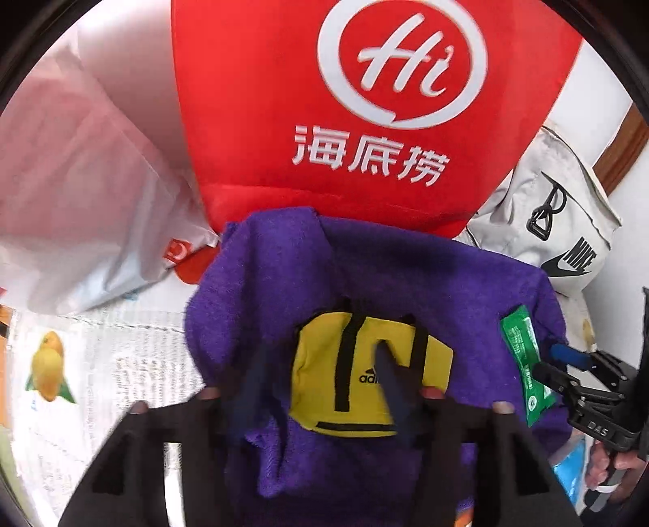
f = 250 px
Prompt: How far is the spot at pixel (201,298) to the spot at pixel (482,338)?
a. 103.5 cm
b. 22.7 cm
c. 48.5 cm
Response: b

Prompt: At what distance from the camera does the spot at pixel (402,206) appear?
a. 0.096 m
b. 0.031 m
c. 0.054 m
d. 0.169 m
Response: d

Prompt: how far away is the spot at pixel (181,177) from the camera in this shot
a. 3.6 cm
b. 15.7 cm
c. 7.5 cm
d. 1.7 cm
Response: b

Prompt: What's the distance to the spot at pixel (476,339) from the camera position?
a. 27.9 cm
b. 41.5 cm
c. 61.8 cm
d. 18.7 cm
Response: d

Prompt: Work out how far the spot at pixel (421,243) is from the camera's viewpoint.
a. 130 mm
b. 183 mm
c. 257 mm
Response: b

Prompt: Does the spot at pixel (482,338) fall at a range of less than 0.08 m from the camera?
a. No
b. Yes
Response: a

